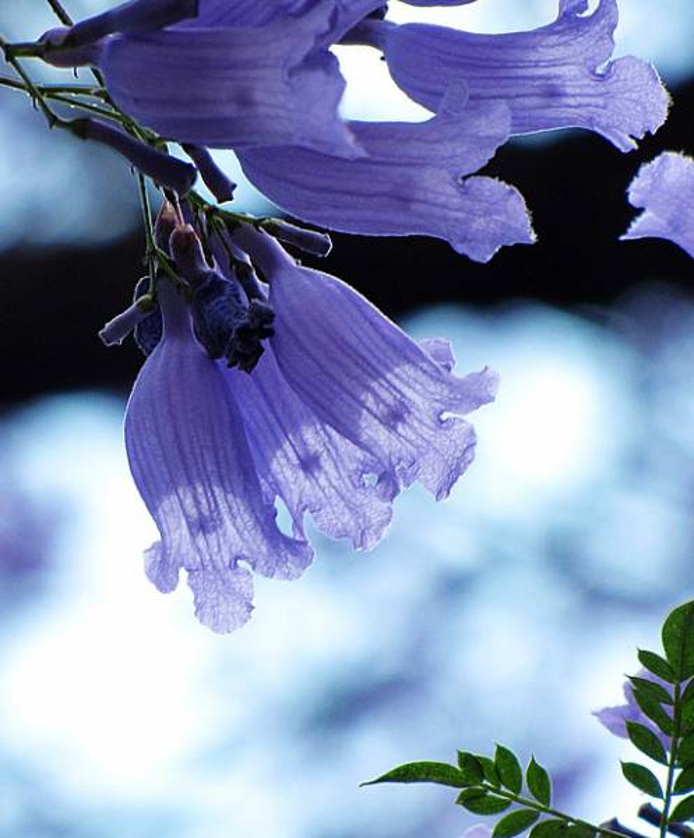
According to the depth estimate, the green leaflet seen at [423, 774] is 34.4cm from the camera.
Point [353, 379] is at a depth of 36.9cm.
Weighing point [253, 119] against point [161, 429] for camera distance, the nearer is point [253, 119].
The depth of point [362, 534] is 37.4cm.
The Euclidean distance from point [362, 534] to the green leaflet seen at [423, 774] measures 4.3cm.
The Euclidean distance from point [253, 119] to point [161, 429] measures 7.2cm.
